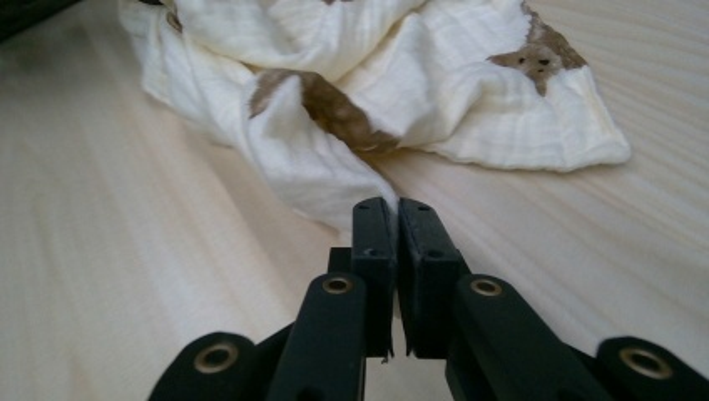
### Along the viewing direction, how far away is the cloth at pixel (377, 92)? Round it. Say it as you would aloud.
seventeen centimetres

### Along the viewing direction, how far away is point (308, 116)? Round it. Say it as you would aloud.
fifteen centimetres

### Along the viewing direction, how far away is point (47, 121)? Round it. Say it as you would aloud.
twenty-three centimetres

### Along the viewing direction, how far away is point (72, 79)? Round it. Say it as you would aloud.
twenty-five centimetres

